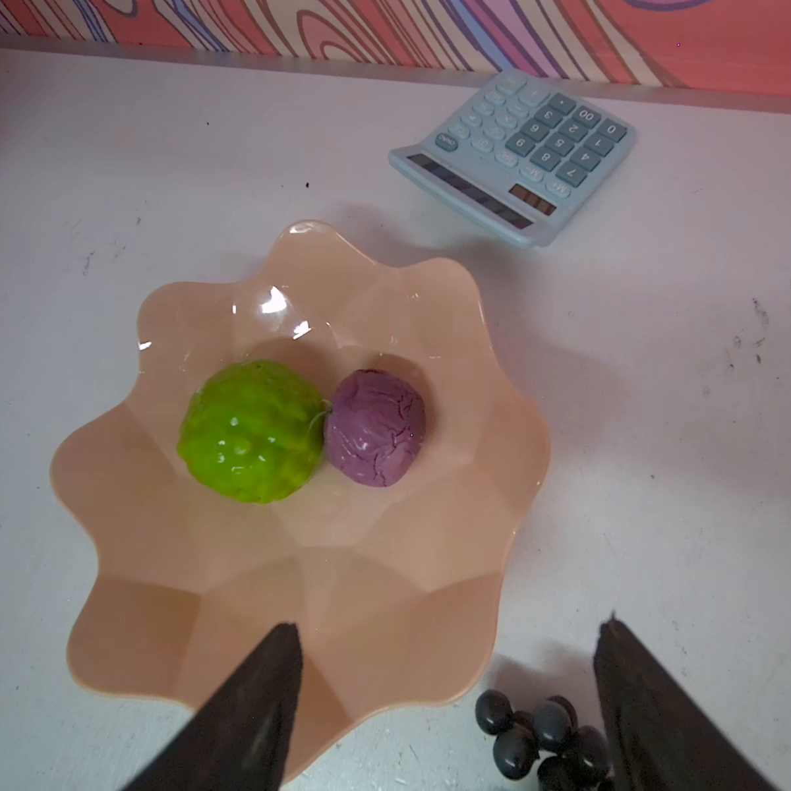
<question>If I'm facing the camera, should I look to my left or right of the green ball seen at [251, 435] to find the purple ball seen at [374, 426]?</question>
<answer>left</answer>
<question>From the camera's view, can you rule out the green ball seen at [251, 435] being to the right of the purple ball seen at [374, 426]?</question>
<answer>yes</answer>
